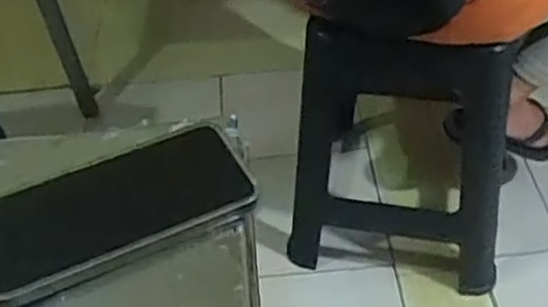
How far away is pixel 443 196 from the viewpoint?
1423 millimetres

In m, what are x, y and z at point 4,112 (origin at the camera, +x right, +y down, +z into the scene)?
(-0.599, -0.092, 1.629)

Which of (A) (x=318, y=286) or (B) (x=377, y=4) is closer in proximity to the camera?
(B) (x=377, y=4)

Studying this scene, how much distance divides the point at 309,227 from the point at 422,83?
34.7 cm

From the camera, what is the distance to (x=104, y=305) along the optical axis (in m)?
0.409

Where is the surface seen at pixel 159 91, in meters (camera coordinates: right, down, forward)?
(-0.271, -0.148, 1.735)

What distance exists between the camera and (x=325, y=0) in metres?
0.886

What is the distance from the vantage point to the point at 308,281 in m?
1.274

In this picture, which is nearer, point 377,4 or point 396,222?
point 377,4

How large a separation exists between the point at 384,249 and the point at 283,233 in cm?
18.8

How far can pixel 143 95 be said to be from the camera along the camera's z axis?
65.72 inches

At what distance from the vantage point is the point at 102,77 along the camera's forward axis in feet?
5.660

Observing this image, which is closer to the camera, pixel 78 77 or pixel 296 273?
pixel 296 273

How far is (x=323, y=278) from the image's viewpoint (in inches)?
50.40

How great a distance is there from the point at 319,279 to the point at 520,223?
389 mm

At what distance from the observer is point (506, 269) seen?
52.94 inches

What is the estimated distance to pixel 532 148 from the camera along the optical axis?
1262mm

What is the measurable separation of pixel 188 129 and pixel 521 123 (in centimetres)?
87.7

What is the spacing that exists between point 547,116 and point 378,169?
1.101 feet

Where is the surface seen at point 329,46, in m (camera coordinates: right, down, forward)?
(0.071, -0.135, 0.928)

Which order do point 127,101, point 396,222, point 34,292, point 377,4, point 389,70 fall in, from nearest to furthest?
point 34,292 < point 377,4 < point 389,70 < point 396,222 < point 127,101

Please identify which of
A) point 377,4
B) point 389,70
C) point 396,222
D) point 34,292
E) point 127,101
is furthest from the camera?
point 127,101

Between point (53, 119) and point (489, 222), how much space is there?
1.012m
